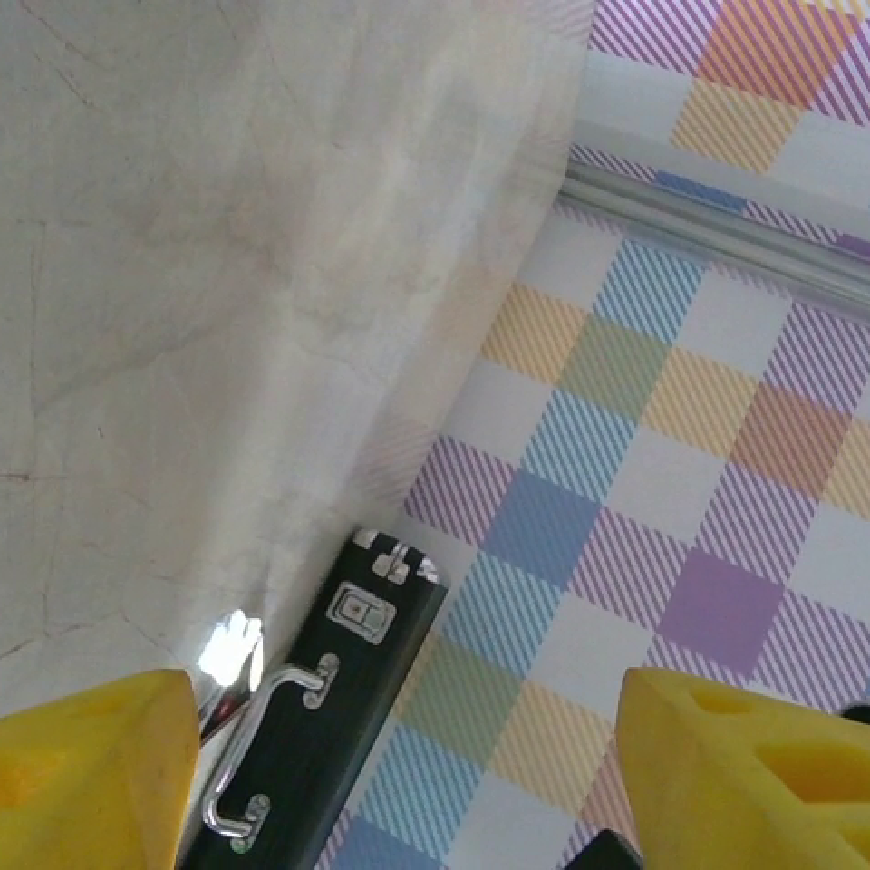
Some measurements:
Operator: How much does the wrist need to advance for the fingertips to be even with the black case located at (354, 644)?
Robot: 283 mm in the pointing direction.
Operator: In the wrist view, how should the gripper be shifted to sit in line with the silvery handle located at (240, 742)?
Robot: Adjust 95 mm to the left and 278 mm down.
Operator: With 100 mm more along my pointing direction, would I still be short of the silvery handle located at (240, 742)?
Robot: Yes
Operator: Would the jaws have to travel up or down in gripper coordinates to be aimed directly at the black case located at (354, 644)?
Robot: For pointing at the black case located at (354, 644), the required vertical shift in the end effector's frame is down.
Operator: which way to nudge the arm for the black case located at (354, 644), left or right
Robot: Looks like left.
